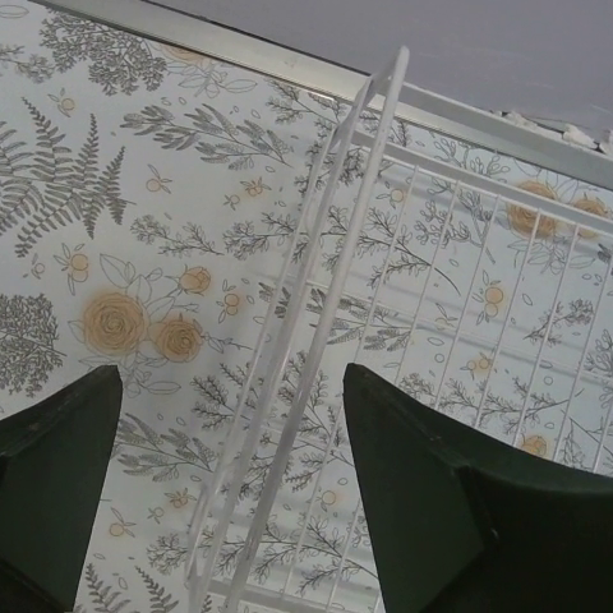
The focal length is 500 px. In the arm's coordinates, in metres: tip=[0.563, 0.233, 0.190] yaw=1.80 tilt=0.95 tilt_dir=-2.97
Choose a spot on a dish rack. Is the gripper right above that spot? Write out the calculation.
Dish rack: pixel (471, 198)
Going straight down, the gripper lands at: (211, 361)
Offset right in the picture ~ 0.174 m
Offset up in the picture ~ 0.110 m
Picture right, in the arm's axes = (cos(yaw), sin(yaw)) = (cos(1.80), sin(1.80)) = (-0.227, 0.974)
Picture up, in the arm's axes = (-sin(yaw), cos(yaw)) = (-0.974, -0.227)
Move = offset right * picture right + offset up * picture up = 0.174 * (-0.227, 0.974) + 0.110 * (-0.974, -0.227) = (-0.147, 0.145) m
New position = tip + move = (0.563, 0.233) + (-0.147, 0.145) = (0.416, 0.378) m
Distance to move = sqrt((-0.147)**2 + 0.145**2) = 0.206 m
Lined up (within 0.02 m)? 0.206 >= 0.02, so no
